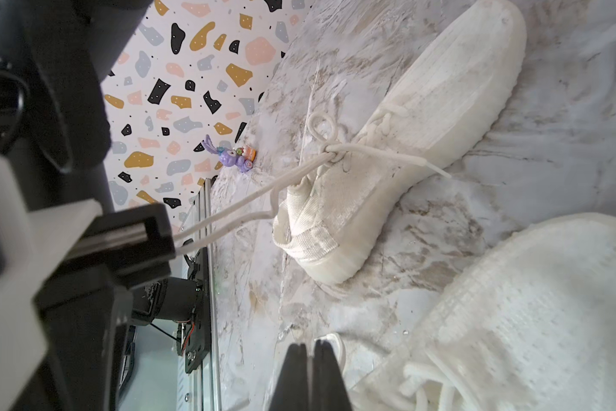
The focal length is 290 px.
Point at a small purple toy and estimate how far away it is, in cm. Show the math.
Pixel: (238, 157)
Endpoints: (203, 147), (252, 161)
Size in the image = sqrt((252 - 203)^2 + (161 - 147)^2) = 51 px
Real size: about 8.5 cm
Distance = focal length * real size / size in the image = 290 * 8.5 / 51 = 48.3 cm
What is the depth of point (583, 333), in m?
0.11
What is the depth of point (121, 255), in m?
0.12
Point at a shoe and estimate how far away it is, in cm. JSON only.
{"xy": [444, 103], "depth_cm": 19.3}
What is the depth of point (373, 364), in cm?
21.1
